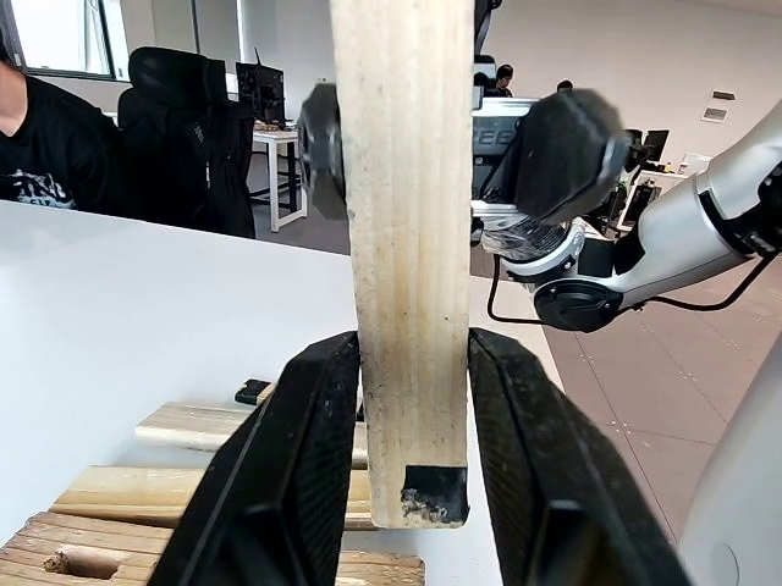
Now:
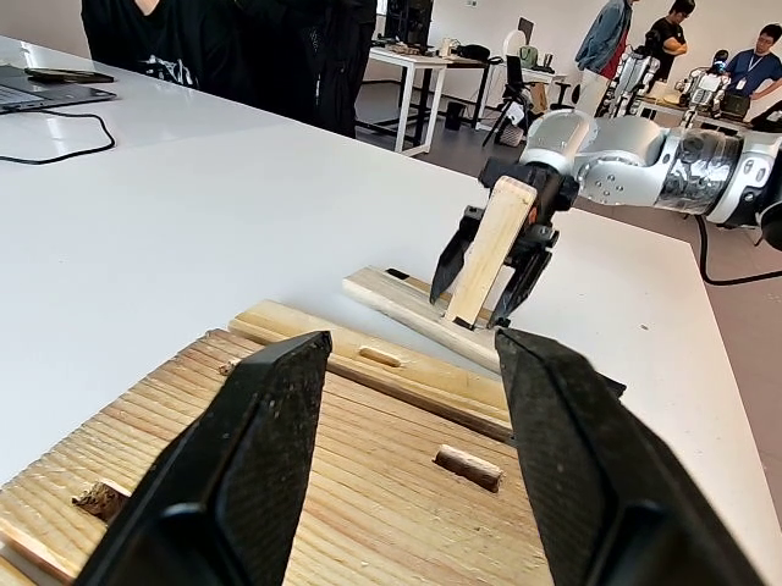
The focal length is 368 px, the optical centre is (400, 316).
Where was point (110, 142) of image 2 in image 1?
out of view
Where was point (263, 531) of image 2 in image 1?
on the gripper
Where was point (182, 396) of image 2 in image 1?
out of view
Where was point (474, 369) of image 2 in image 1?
hidden
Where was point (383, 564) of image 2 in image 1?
out of view
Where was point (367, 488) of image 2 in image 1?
out of view
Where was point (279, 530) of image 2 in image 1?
on the gripper
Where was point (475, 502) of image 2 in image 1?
out of view
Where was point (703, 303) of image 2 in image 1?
[539, 338]
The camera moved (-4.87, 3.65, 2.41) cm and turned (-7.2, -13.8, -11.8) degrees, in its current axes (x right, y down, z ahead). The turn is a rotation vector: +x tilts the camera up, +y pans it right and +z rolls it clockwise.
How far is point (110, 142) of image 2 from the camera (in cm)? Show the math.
Same point in image 1: out of view, so can't triangulate
Estimated depth: about 50.8 cm
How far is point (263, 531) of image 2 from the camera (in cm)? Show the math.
Same point in image 1: it moves with the camera, so can't triangulate
Estimated depth: about 6.1 cm
